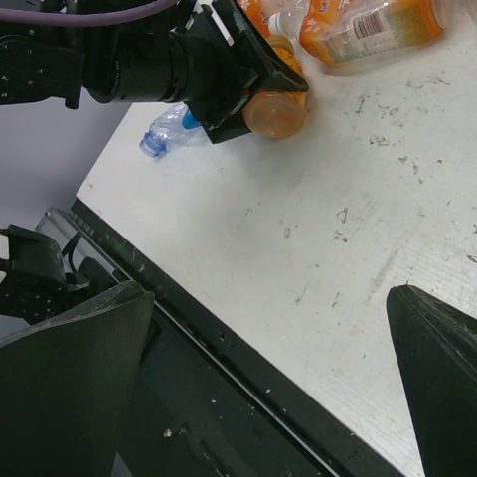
**How far should the hand move laterally to line up with the orange bottle at pixel [274, 109]? Report lengths in inches.**
0.1 in right

**How far off is the orange bottle at pixel [274, 109] from whoever took this picture? Report lengths in inches.**
approx. 16.8 in

